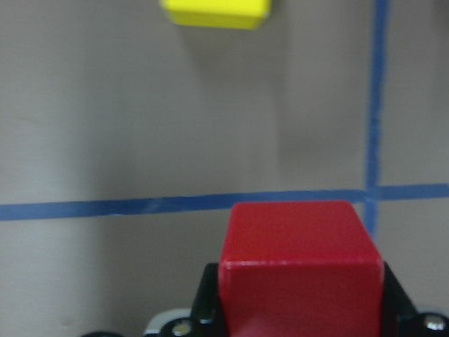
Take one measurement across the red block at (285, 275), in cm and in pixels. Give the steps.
Real span ~ 5.2 cm
Edges: (219, 275), (383, 275)
Span in the image = 383 - 219 = 164 px
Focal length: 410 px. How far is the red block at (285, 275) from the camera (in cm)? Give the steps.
Depth = focal length * real span / span in the image = 410 * 5.2 / 164 = 13.0 cm
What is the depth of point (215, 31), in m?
0.248
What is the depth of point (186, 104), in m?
0.250
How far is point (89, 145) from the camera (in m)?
0.246
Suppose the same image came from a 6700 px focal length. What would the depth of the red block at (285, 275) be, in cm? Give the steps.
Depth = focal length * real span / span in the image = 6700 * 5.2 / 164 = 212.4 cm
